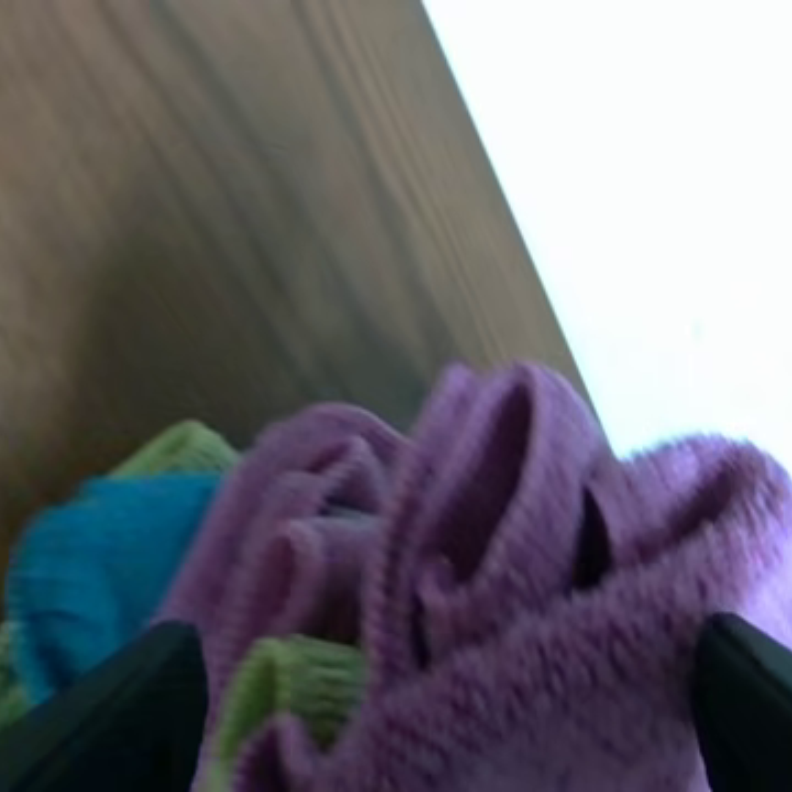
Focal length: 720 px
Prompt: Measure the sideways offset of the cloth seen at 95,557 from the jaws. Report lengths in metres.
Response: 0.068 m left

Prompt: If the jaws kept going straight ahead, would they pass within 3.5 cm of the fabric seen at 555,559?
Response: Yes

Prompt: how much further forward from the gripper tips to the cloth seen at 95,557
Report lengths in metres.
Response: 0.043 m

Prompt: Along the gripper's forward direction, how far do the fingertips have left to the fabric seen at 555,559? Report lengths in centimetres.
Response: 0.5 cm

